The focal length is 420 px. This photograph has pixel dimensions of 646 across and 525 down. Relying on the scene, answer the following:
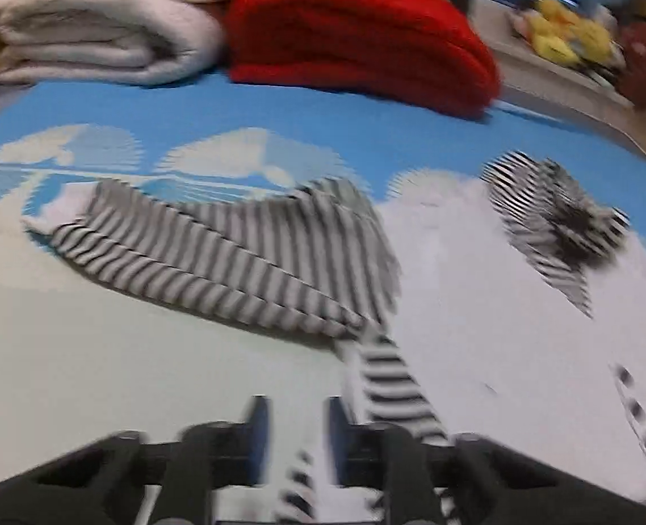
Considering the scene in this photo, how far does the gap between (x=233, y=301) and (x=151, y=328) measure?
72mm

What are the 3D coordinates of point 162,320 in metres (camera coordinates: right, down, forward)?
(-0.131, 0.046, 0.327)

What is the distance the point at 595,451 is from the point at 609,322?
0.606 ft

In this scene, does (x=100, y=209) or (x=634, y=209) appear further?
(x=634, y=209)

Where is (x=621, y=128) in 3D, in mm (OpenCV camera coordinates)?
(1192, -568, 1324)

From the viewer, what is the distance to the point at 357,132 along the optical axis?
686mm

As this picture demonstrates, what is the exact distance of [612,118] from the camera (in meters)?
1.31

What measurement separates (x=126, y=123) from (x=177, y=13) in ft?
0.93

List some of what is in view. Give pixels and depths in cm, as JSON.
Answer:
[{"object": "folded cream blanket", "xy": [102, 11], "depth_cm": 66.9}, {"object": "bed", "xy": [28, 357], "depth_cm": 27.3}, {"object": "sheet", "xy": [176, 108], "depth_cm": 67.7}, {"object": "red blanket", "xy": [357, 40], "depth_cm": 75.5}]

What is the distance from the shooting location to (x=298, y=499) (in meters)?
0.23

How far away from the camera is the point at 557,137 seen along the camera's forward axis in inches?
37.75

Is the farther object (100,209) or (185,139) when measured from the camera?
(185,139)

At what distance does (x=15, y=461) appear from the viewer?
0.680ft

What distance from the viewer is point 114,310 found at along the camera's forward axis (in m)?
0.33

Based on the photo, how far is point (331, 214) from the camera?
16.11 inches

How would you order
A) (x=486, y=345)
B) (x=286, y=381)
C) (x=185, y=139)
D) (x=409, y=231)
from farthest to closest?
(x=185, y=139) → (x=409, y=231) → (x=486, y=345) → (x=286, y=381)

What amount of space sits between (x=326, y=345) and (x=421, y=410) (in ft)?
0.30

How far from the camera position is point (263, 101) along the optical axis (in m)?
0.74
